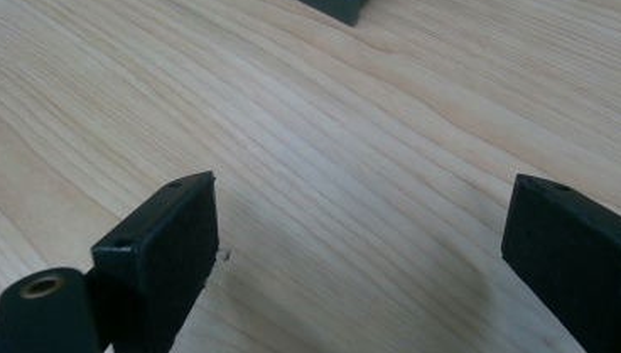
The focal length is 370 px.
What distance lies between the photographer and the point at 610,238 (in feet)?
0.203

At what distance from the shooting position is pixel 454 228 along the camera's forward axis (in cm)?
11.4

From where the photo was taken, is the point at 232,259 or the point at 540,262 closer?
the point at 540,262

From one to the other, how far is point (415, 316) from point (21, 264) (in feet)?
0.389

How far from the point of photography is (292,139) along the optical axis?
0.133 metres

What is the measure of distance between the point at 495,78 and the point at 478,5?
0.047 meters

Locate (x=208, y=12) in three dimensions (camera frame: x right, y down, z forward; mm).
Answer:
(-47, -75, 170)

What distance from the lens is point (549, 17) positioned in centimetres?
16.3

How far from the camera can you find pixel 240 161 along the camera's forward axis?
0.129m

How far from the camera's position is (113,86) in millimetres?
148

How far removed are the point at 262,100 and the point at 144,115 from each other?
45 mm

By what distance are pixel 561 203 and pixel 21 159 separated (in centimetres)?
16.5

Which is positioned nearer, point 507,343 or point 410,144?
point 507,343

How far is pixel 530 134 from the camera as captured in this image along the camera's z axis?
0.131 meters

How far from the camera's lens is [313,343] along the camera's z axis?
0.100 m

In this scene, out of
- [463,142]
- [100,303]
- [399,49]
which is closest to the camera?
[100,303]

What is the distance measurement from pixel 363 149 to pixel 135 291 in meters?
0.088

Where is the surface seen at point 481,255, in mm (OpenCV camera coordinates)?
(52, 24, 110)

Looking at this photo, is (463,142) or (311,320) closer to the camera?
(311,320)

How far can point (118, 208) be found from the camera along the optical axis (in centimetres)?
12.2

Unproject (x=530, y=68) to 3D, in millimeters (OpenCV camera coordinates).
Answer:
(91, -45, 148)

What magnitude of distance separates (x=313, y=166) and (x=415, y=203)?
0.037 meters

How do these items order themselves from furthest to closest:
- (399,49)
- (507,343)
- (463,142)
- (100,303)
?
(399,49), (463,142), (507,343), (100,303)
